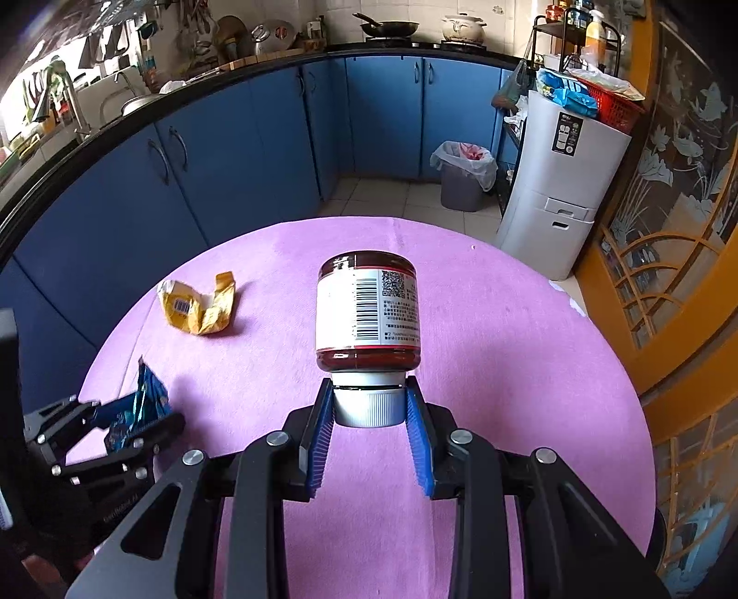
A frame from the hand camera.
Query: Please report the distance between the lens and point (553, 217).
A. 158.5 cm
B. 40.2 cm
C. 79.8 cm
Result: C.
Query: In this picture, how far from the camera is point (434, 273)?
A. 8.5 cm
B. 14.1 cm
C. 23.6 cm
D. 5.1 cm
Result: C.
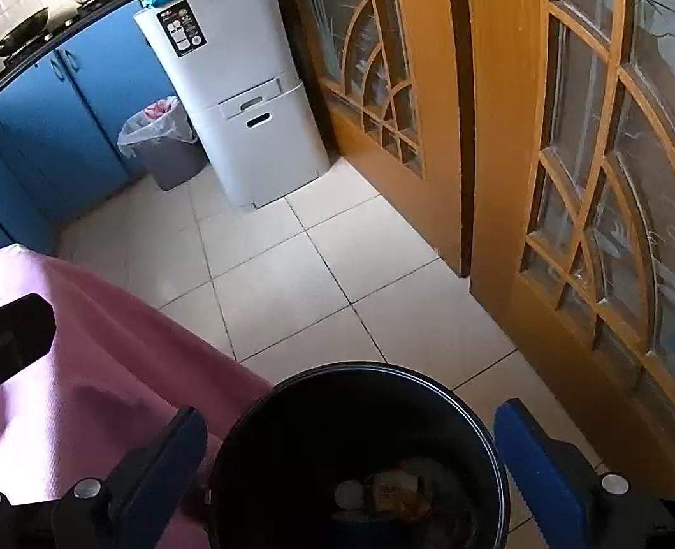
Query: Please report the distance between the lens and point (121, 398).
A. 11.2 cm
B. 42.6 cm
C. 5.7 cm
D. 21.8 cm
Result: D.
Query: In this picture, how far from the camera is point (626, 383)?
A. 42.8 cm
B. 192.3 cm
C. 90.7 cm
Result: A.
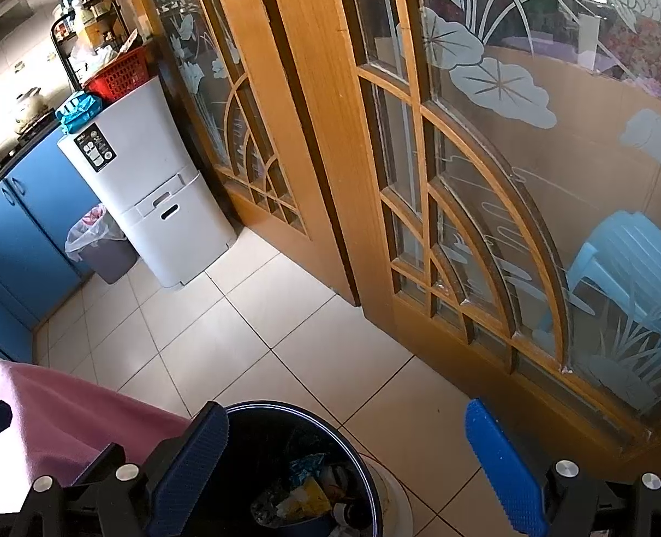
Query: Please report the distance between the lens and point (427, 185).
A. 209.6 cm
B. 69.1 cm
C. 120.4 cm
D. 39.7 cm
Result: D.
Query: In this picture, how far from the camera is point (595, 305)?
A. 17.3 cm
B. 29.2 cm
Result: B.
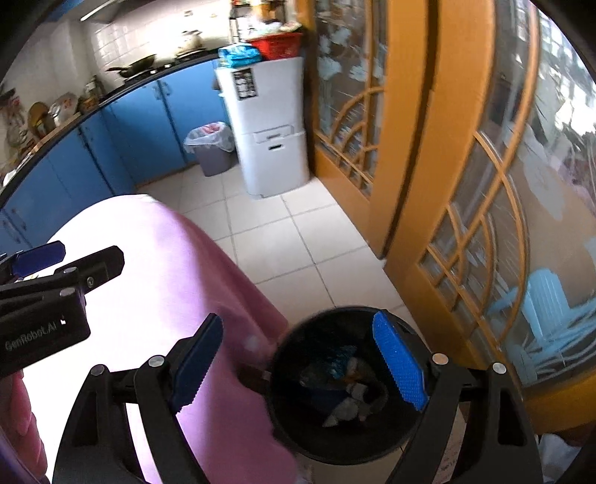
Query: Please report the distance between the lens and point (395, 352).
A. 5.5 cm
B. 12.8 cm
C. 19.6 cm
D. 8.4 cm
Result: D.
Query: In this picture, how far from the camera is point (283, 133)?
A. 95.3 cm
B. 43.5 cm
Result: A.
